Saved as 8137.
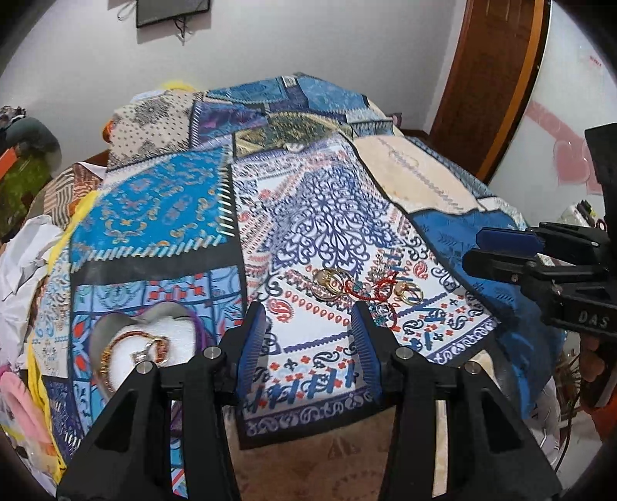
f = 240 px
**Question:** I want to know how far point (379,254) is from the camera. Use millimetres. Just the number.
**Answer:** 175

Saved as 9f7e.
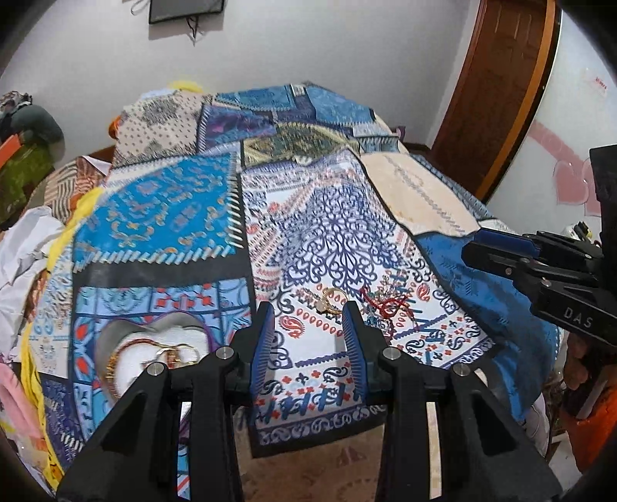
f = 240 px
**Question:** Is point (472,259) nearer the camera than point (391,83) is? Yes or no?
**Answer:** Yes.

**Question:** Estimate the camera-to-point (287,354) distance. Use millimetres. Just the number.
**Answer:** 136

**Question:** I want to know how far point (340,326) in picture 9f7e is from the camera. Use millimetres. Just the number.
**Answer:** 153

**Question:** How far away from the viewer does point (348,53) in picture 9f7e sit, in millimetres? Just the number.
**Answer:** 1130

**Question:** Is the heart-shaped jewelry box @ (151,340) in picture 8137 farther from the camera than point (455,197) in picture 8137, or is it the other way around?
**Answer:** point (455,197) in picture 8137

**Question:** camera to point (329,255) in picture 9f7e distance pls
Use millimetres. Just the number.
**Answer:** 187

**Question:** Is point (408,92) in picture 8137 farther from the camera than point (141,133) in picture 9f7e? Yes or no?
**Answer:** Yes.

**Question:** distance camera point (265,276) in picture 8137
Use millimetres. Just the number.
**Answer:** 163

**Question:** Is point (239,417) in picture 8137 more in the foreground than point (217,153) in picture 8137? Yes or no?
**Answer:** Yes.

